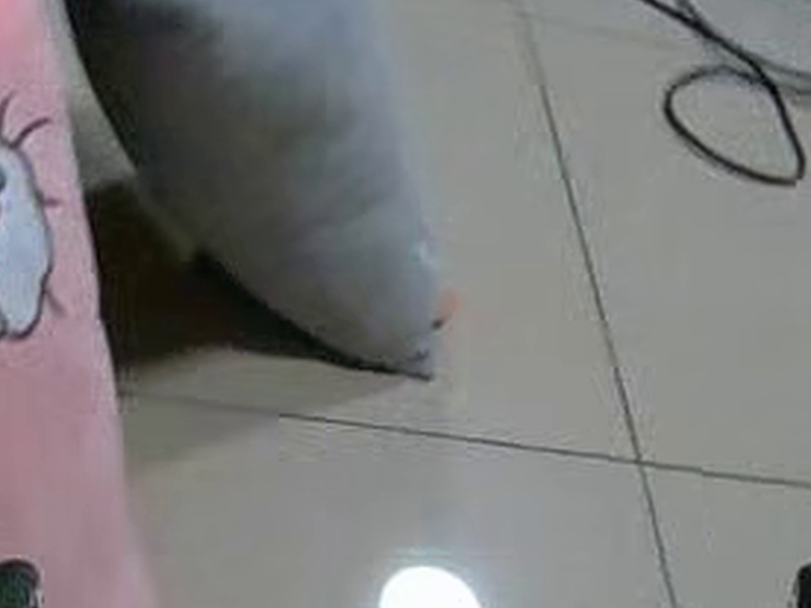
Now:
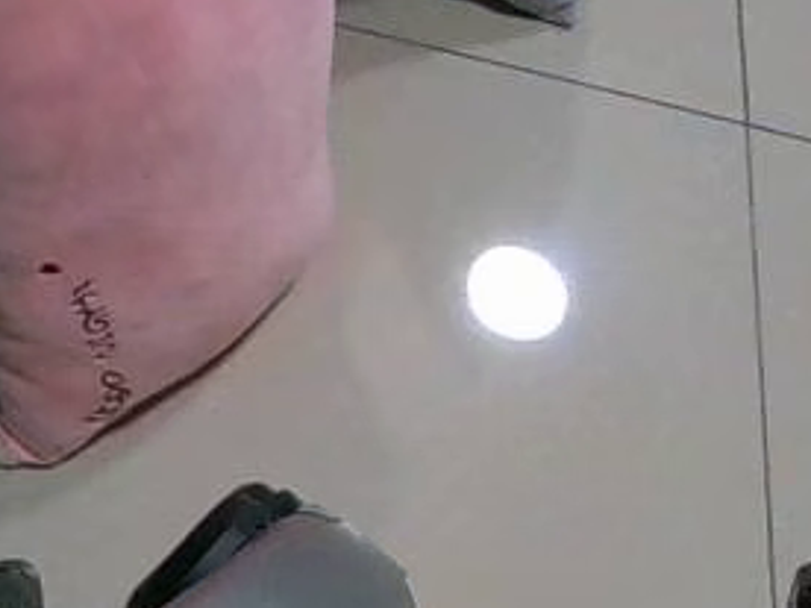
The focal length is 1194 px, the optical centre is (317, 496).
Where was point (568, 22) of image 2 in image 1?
[427, 373]
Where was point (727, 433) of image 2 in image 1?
out of view
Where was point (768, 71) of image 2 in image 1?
[652, 405]
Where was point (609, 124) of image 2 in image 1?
[487, 479]
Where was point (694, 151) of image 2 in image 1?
[587, 499]
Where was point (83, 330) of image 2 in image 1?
out of view
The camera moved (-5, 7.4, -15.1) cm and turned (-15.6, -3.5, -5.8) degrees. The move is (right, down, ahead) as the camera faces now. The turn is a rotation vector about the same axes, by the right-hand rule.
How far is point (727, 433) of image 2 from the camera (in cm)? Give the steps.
Match in image 1: out of view, so can't triangulate
Depth by eye: about 83.8 cm
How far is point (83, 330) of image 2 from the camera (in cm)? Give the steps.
Match in image 1: out of view, so can't triangulate
Depth by eye: about 60.4 cm
